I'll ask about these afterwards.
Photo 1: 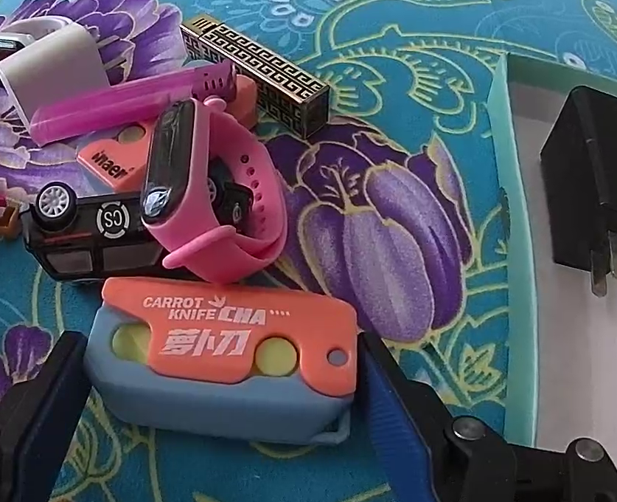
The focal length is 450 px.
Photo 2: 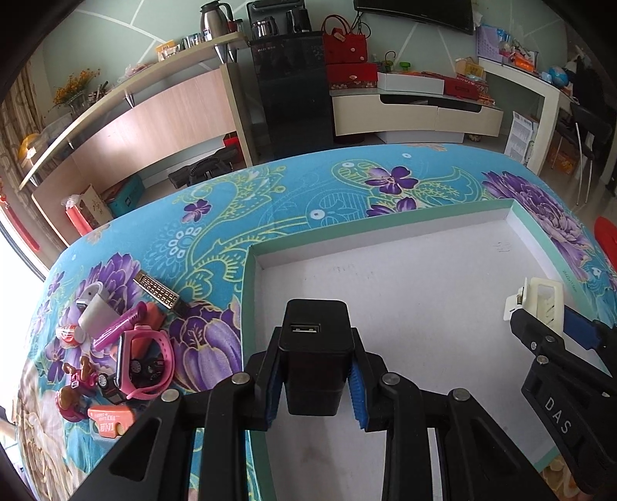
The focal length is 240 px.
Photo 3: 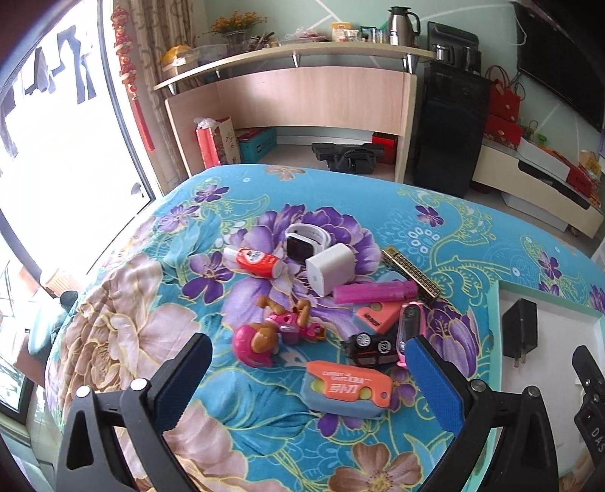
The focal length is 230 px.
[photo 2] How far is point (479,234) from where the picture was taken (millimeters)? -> 200 mm, roughly.
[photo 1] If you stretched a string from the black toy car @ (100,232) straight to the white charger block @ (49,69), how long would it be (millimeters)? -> I get 90 mm.
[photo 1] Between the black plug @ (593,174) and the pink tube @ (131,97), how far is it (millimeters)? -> About 158 mm.
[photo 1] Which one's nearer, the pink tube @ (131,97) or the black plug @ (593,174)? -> Looks like the black plug.
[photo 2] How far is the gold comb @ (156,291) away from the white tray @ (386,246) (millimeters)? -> ~218 mm
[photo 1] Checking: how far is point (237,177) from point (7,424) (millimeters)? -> The distance is about 110 mm.
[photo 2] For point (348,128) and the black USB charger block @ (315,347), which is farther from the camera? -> Point (348,128) lies farther out.
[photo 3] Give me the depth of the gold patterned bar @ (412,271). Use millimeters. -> Its depth is about 231 mm.
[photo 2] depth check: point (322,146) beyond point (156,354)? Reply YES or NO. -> YES
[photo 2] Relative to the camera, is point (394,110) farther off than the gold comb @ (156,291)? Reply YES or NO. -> YES
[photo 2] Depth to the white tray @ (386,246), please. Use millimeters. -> Roughly 206 mm.
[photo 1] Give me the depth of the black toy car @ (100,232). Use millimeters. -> 118 mm, roughly.
